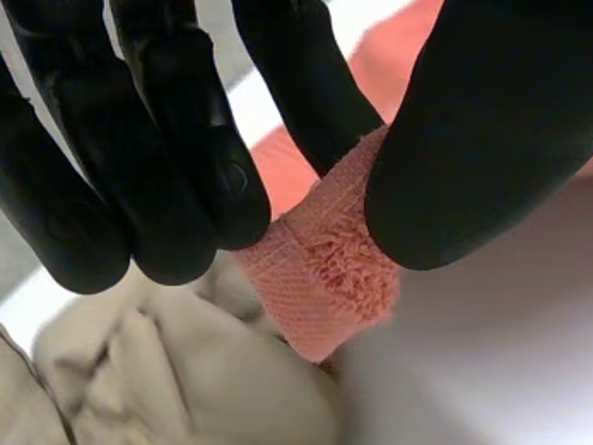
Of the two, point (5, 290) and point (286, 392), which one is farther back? point (5, 290)
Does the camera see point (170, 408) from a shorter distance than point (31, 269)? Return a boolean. True
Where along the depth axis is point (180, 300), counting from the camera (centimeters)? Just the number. 27.4
